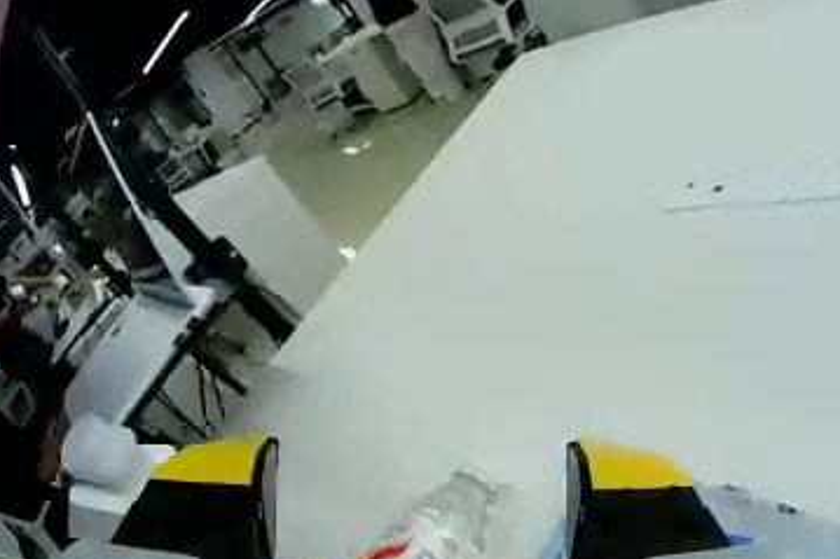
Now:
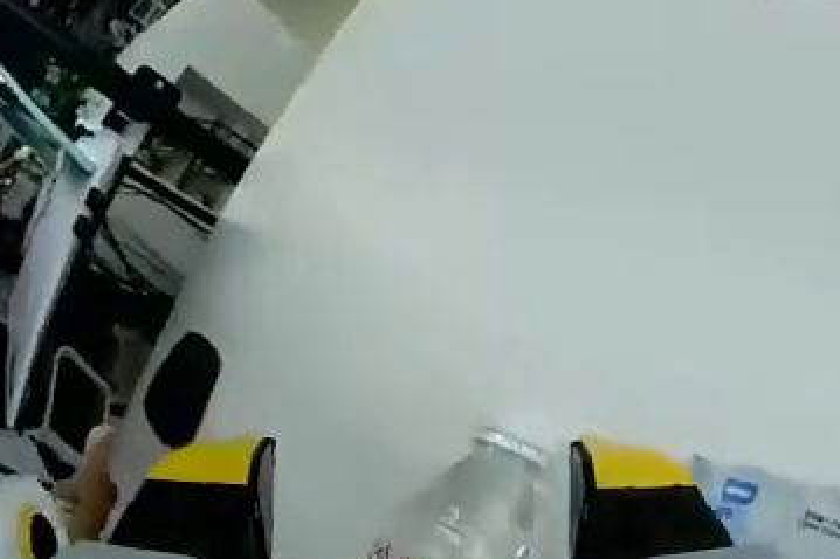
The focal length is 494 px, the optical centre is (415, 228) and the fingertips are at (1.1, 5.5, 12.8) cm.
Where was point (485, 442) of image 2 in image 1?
[462, 474]
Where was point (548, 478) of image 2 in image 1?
[499, 500]
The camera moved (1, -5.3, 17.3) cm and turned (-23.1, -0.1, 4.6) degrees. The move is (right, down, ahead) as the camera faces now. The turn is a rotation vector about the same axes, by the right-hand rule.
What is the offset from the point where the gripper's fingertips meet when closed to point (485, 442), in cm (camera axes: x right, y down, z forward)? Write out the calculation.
In image 1: (462, 474)
Lens distortion: too large to triangulate
Depth by eye ≈ 20.4 cm
Right of the camera ≈ 3.1 cm
Down from the camera ≈ 9.5 cm
From the fingertips = (right, down, depth) - fingertips = (3.1, 9.5, 20.4) - (1.1, 5.5, 12.8) = (2.0, 4.0, 7.6) cm
If I closed now, would that point be between the fingertips? no
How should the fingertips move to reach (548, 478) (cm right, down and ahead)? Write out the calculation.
In image 1: (499, 500)
Lens distortion: too large to triangulate
Depth by eye ≈ 18.7 cm
Right of the camera ≈ 5.7 cm
Down from the camera ≈ 10.7 cm
From the fingertips = (right, down, depth) - fingertips = (5.7, 10.7, 18.7) - (1.1, 5.5, 12.8) = (4.6, 5.2, 5.9) cm
If I closed now, would that point be between the fingertips? no
